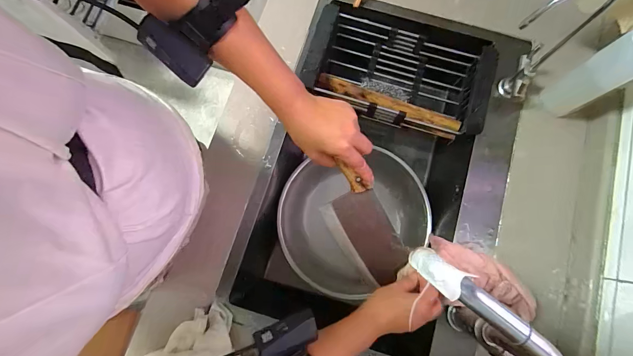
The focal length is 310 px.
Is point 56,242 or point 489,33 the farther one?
point 489,33

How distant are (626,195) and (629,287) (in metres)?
0.140

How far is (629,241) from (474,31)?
45.2 centimetres

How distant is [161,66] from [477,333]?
1.470 meters

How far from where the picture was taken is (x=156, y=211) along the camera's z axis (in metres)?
0.345

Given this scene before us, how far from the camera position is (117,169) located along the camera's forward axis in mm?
311

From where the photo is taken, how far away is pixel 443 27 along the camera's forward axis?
619mm

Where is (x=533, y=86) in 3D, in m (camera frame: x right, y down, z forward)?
(0.425, -0.181, 0.579)

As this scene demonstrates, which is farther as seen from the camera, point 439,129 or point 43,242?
point 439,129

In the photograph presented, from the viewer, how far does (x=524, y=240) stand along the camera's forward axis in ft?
2.001

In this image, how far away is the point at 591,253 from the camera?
496mm

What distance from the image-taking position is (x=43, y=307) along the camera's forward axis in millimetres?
209

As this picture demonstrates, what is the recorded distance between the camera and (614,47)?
0.430 metres

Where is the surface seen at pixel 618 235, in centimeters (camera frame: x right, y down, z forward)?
(47.1, 8.8, 45.9)

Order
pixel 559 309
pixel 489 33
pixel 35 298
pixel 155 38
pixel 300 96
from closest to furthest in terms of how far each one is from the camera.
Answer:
pixel 35 298, pixel 155 38, pixel 300 96, pixel 559 309, pixel 489 33

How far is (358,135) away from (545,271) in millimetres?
489

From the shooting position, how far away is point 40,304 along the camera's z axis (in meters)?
0.207

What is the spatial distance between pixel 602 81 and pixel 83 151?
70.3 centimetres

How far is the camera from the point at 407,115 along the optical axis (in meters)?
0.620

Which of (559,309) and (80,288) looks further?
(559,309)

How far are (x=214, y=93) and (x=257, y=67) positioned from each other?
1.157m

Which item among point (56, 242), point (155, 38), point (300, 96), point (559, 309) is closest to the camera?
point (56, 242)

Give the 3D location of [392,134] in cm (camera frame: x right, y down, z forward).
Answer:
(20.9, -12.1, 82.5)
